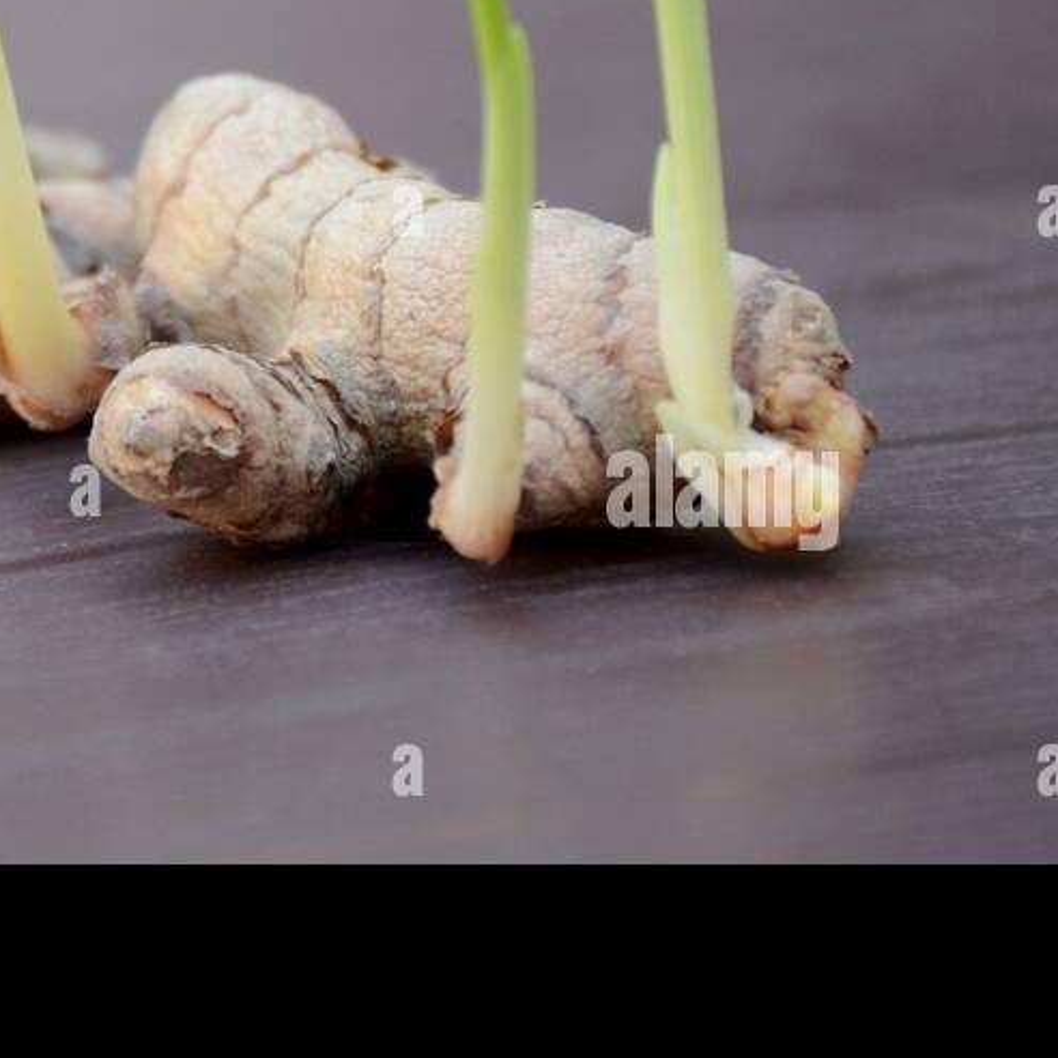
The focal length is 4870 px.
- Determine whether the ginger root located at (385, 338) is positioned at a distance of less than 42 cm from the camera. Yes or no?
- yes
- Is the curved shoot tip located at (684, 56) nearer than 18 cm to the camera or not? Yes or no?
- no
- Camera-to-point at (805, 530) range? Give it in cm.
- 30.9 cm
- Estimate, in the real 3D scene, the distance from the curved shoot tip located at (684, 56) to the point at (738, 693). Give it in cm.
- 3.9 cm
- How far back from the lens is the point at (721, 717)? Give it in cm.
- 29.3 cm
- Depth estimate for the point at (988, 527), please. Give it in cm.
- 32.4 cm
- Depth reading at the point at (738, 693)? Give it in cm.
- 29.6 cm
